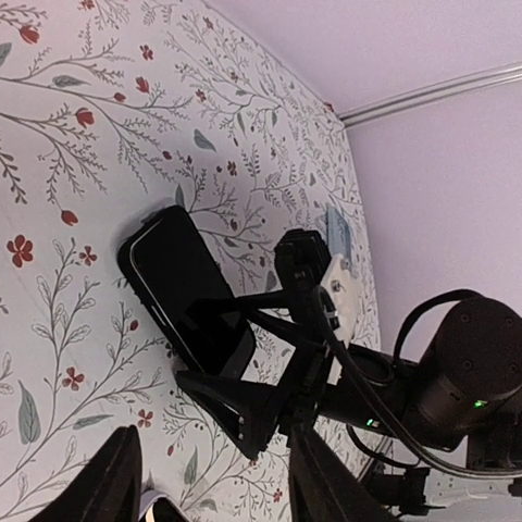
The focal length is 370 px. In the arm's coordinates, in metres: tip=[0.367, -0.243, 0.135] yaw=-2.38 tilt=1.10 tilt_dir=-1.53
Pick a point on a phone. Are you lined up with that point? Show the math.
Phone: at (168, 263)
Spot straight below the gripper: (23, 396)
Offset right in the image: about 0.095 m
Offset up in the image: about 0.093 m
Image right, in the arm's axes = (cos(yaw), sin(yaw)) = (cos(-2.38), sin(-2.38)) = (-0.724, -0.690)
Image up, in the arm's axes = (-sin(yaw), cos(yaw)) = (0.690, -0.724)
Move = offset right * image right + offset up * image up = 0.095 * (-0.724, -0.690) + 0.093 * (0.690, -0.724) = (-0.005, -0.133) m
New position = tip + move = (0.367, -0.243) + (-0.005, -0.133) = (0.362, -0.376) m
Distance to move = sqrt((-0.005)^2 + (-0.133)^2) = 0.133 m
Lined up (within 0.02 m)? 0.133 >= 0.02, so no
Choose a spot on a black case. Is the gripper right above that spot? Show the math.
Black case: at (237, 363)
Spot straight below the gripper: (23, 396)
Offset right in the image: about 0.184 m
Offset up in the image: about 0.022 m
Image right, in the arm's axes = (cos(yaw), sin(yaw)) = (cos(-2.38), sin(-2.38)) = (-0.724, -0.690)
Image up, in the arm's axes = (-sin(yaw), cos(yaw)) = (0.690, -0.724)
Move = offset right * image right + offset up * image up = 0.184 * (-0.724, -0.690) + 0.022 * (0.690, -0.724) = (-0.118, -0.143) m
New position = tip + move = (0.367, -0.243) + (-0.118, -0.143) = (0.249, -0.386) m
Distance to move = sqrt((-0.118)^2 + (-0.143)^2) = 0.185 m
Lined up (within 0.02 m)? 0.185 >= 0.02, so no
